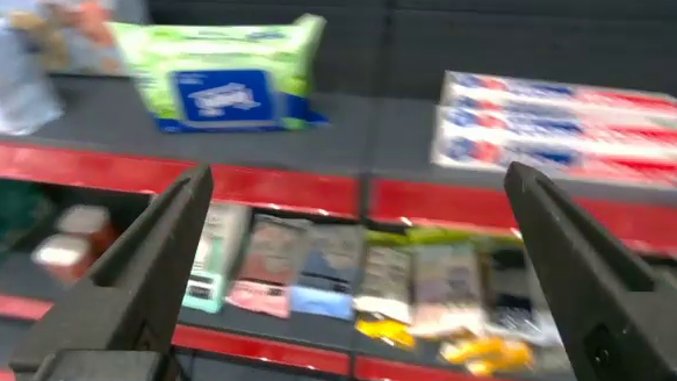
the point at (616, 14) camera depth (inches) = 19.5
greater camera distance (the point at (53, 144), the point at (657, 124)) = point at (53, 144)
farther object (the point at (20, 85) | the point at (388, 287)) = point at (388, 287)
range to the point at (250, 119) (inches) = 15.3
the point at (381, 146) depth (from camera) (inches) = 15.1
